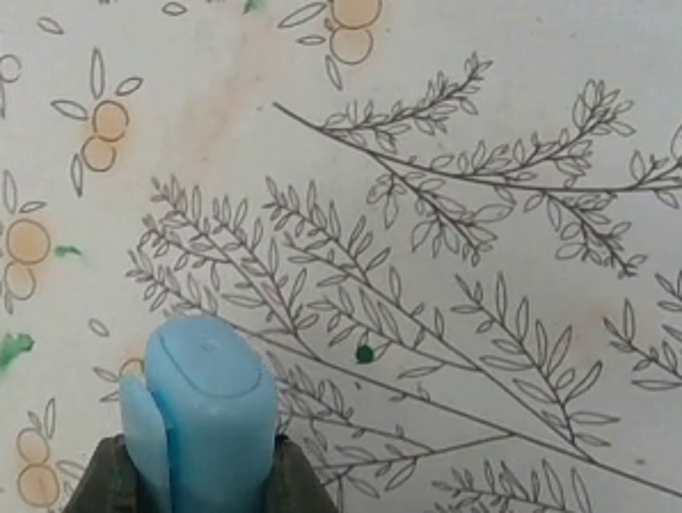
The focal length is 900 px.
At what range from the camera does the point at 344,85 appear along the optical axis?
0.611ft

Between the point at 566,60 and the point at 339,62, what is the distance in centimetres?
4.3

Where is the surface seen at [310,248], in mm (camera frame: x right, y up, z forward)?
(-7, 1, 189)

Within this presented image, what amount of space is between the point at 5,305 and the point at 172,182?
56 mm

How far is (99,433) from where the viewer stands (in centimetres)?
20.7

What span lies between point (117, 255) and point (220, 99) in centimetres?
4.3

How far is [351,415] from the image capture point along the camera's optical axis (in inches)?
7.39

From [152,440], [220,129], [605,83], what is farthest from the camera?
[220,129]

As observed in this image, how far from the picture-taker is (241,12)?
0.632ft

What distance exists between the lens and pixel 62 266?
0.21 m

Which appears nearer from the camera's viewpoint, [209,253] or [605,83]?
[605,83]

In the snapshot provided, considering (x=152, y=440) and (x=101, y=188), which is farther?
(x=101, y=188)

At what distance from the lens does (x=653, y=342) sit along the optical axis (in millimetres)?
170

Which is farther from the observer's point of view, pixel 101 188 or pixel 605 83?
pixel 101 188

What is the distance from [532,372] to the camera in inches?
6.94

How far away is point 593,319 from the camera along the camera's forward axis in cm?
17.3

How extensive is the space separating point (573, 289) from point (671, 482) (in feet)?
0.13

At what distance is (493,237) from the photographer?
0.18 metres

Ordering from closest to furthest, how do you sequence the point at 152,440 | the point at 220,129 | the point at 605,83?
the point at 152,440 < the point at 605,83 < the point at 220,129

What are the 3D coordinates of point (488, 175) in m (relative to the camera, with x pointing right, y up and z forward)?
(0.027, 0.015, 0.178)

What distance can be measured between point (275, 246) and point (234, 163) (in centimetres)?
2.0

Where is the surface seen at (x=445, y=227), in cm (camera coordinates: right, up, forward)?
(2.0, 0.5, 18.1)
